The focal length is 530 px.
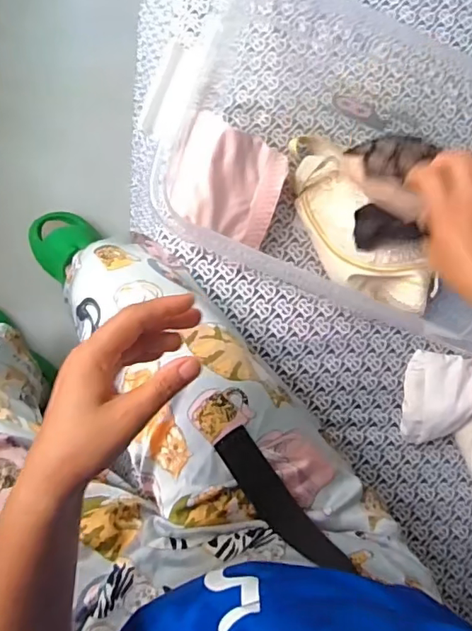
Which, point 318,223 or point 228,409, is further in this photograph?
point 318,223

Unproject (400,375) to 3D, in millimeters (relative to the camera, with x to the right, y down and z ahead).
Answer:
(191, 70, 612)

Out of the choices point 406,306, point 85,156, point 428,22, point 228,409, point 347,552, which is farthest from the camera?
point 85,156

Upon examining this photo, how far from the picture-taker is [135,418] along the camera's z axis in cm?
31.3

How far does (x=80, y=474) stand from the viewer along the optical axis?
11.89 inches

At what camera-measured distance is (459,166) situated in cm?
44.9

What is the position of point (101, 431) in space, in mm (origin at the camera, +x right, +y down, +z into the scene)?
(-79, 68, 306)

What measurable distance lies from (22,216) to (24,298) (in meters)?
0.169

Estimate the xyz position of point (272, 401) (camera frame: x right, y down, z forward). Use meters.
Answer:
(0.033, 0.080, 0.488)

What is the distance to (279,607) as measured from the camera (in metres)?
0.308

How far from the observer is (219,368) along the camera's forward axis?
48.1 centimetres

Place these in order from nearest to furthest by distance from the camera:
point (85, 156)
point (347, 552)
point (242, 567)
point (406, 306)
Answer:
point (242, 567), point (347, 552), point (406, 306), point (85, 156)

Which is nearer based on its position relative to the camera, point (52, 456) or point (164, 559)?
point (52, 456)

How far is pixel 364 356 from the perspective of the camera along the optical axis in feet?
1.999

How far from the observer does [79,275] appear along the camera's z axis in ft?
1.744

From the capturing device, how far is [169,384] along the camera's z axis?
0.322 meters

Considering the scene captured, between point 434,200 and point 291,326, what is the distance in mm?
212

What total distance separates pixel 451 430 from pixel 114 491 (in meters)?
0.378

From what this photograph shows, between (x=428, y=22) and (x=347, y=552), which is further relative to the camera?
(x=428, y=22)

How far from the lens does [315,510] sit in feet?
1.503

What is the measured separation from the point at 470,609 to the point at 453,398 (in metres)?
0.255

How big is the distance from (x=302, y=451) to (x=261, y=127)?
36.3cm

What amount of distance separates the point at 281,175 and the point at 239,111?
99mm
